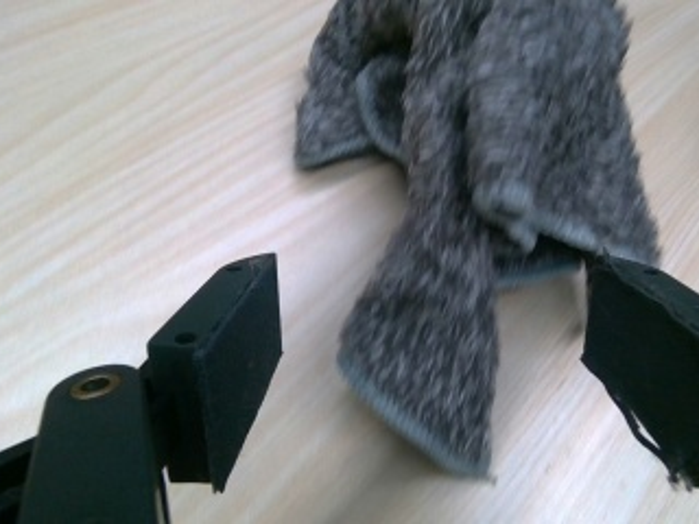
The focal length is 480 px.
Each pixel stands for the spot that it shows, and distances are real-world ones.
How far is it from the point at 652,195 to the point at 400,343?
0.534ft

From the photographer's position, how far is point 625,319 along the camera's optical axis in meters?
0.082

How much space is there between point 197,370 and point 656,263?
138mm

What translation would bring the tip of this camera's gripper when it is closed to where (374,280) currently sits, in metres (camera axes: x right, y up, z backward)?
(-0.013, 0.002, -0.023)

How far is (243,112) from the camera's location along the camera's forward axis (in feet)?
0.716

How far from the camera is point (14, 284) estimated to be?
167 millimetres

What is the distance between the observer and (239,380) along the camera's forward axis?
0.270ft

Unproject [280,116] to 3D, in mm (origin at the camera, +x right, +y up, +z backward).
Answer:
(-31, 66, -218)

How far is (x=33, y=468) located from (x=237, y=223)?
13.6cm

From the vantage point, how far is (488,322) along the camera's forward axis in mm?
128

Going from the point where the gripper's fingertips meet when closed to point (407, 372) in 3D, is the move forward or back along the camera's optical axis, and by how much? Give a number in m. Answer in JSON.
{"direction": "forward", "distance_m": 0.018}

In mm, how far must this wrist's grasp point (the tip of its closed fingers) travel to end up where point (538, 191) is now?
46

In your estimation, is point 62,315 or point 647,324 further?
point 62,315

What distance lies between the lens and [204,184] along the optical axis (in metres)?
0.195

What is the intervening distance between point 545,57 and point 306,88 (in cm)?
12.8

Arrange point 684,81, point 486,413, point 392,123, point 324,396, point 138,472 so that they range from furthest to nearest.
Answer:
point 684,81, point 392,123, point 324,396, point 486,413, point 138,472

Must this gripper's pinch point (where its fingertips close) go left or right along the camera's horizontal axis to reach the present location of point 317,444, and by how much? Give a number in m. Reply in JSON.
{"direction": "left", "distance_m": 0.030}

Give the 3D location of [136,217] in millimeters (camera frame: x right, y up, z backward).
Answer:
(-79, 17, -185)

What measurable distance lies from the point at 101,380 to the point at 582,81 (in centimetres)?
14.2

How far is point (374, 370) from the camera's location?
0.132m

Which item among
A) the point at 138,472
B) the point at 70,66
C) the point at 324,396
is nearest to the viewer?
the point at 138,472

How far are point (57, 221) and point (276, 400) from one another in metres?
0.105

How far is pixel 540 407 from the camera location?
0.510 ft

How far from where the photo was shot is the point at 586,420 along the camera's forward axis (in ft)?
0.505

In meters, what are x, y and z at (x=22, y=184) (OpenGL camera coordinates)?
(-0.122, 0.029, -0.189)

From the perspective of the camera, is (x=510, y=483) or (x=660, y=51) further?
(x=660, y=51)
